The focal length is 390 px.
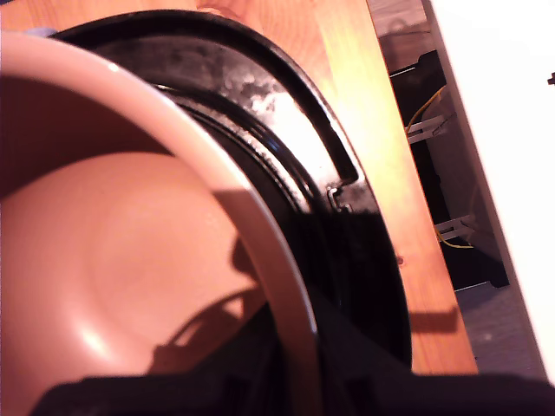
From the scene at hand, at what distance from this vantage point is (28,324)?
0.491 feet

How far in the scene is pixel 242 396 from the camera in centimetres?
7.1

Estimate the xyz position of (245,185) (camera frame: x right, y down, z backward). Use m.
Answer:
(-0.008, -0.005, -0.087)

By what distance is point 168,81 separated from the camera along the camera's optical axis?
146 millimetres

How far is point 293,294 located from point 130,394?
1.70 inches

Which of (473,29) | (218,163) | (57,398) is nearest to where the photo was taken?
(57,398)

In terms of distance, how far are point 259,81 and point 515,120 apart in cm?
22.8

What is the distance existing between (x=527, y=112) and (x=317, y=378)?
278mm

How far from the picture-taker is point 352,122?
30.6cm

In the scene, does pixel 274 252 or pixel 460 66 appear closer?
pixel 274 252

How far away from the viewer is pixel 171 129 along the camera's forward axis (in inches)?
3.39

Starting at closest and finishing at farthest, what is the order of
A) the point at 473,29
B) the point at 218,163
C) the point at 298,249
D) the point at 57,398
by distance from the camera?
the point at 57,398, the point at 218,163, the point at 298,249, the point at 473,29

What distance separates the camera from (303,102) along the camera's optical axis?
0.142 metres

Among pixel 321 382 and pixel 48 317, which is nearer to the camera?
pixel 321 382

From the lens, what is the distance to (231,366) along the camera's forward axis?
8.3 centimetres

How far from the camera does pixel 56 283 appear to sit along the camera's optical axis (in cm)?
15.5

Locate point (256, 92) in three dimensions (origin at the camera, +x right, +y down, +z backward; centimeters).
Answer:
(-0.9, -4.2, -14.4)

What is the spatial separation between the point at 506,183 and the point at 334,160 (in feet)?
0.676

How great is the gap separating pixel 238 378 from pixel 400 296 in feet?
0.270

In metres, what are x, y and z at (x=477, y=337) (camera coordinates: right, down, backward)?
(0.572, 0.382, -1.148)

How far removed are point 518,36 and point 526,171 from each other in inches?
3.79

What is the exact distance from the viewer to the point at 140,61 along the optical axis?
5.75 inches

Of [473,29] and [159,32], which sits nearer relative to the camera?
[159,32]
